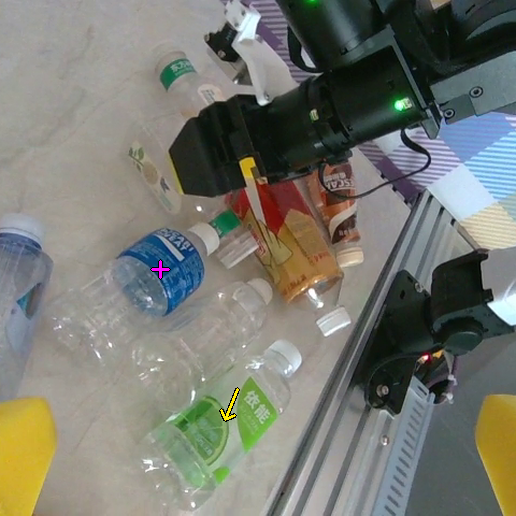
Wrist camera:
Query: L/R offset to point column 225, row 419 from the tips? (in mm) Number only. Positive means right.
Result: -27
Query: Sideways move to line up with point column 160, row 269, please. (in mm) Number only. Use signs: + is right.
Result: -78
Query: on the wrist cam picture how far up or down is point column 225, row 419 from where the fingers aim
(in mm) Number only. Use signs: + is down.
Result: +172
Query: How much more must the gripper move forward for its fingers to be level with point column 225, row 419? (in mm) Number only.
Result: 161
